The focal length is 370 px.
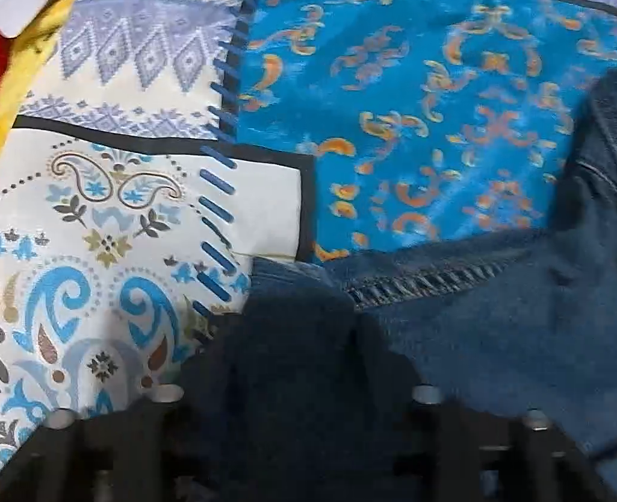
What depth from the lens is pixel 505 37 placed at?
14.6 cm

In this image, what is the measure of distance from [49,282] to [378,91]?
0.473 ft

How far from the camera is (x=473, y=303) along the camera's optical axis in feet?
0.425

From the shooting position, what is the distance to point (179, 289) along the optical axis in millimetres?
108

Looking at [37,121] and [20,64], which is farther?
[20,64]

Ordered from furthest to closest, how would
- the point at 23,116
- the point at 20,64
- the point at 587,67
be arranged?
the point at 20,64, the point at 587,67, the point at 23,116

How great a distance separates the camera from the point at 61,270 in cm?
9.2

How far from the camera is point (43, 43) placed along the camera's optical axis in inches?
6.96

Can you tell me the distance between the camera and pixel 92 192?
0.106 meters

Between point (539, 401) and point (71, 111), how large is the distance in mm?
210

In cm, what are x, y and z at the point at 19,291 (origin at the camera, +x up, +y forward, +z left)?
(-1.3, 8.3, 8.3)

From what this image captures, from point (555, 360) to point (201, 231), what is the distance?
0.141 m

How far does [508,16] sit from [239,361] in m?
0.200

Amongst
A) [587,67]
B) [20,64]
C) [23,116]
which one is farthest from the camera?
[20,64]

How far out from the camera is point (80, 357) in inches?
3.41

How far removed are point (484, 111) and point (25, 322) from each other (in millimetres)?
201

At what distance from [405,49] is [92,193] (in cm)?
14.4

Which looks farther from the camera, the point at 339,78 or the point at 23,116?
the point at 339,78

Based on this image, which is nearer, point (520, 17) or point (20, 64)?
point (520, 17)

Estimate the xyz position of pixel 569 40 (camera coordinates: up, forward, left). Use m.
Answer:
(0.112, 0.140, -0.145)

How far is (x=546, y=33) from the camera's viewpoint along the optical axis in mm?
142

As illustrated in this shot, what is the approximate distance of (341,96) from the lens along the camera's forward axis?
14.4 centimetres

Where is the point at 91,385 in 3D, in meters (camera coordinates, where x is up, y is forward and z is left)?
(-0.039, 0.086, 0.060)
